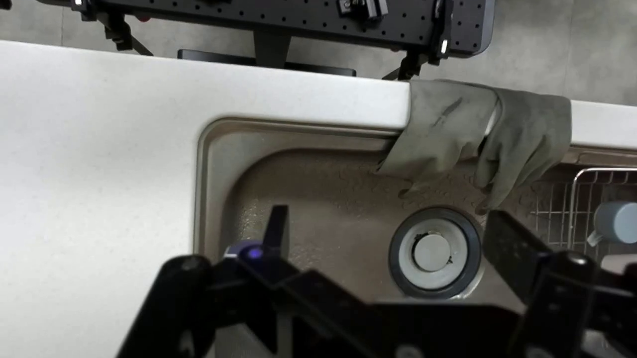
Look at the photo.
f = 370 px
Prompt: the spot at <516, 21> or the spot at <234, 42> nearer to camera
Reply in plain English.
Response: the spot at <234, 42>

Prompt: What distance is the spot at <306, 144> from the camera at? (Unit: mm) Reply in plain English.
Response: The camera is 440 mm from the spot at <306, 144>.

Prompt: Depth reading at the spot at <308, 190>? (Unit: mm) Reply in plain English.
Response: Approximately 498 mm.

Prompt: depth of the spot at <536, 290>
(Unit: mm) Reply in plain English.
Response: Depth: 93 mm.

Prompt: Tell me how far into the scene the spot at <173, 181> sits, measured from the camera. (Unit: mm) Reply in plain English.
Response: The camera is 412 mm from the spot at <173, 181>.

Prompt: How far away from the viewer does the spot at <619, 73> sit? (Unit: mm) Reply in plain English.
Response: That's 1449 mm.

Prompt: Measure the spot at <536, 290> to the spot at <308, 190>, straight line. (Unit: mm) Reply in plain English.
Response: Approximately 411 mm.

